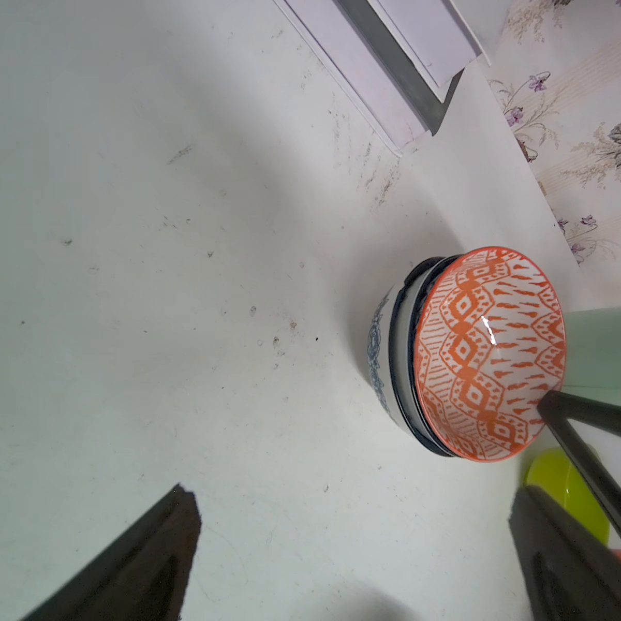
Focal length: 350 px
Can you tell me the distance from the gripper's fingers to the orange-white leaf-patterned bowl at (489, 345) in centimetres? about 17.7 centimeters
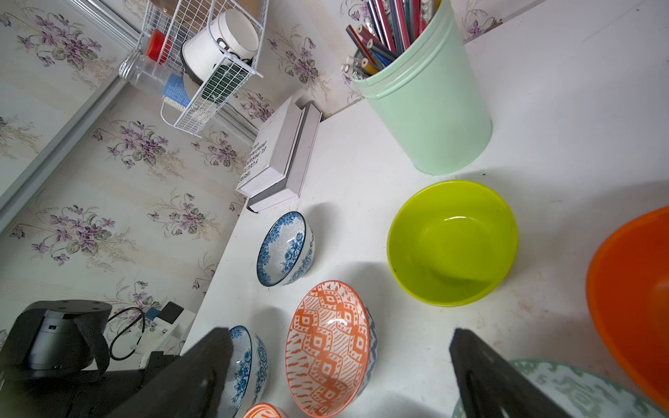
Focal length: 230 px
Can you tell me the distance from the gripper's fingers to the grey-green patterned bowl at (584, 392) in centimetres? about 14.7 centimeters
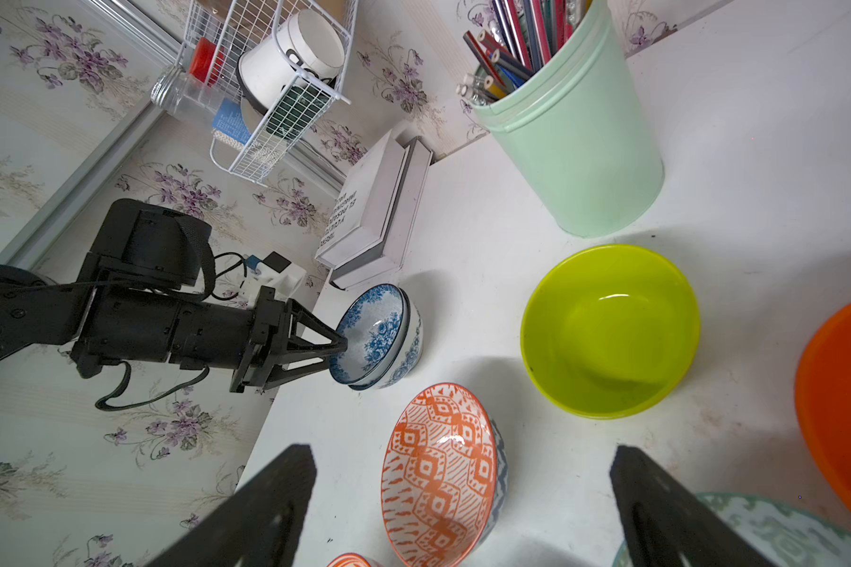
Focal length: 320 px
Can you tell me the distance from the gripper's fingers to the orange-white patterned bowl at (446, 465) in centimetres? about 21.0 centimeters
